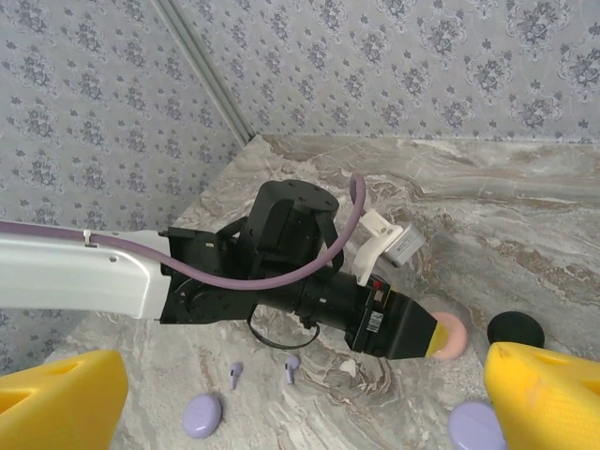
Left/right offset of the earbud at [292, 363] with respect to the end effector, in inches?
Left: 0.4 in.
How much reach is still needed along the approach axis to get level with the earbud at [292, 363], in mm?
260 mm.
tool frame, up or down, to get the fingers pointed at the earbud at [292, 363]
Down.
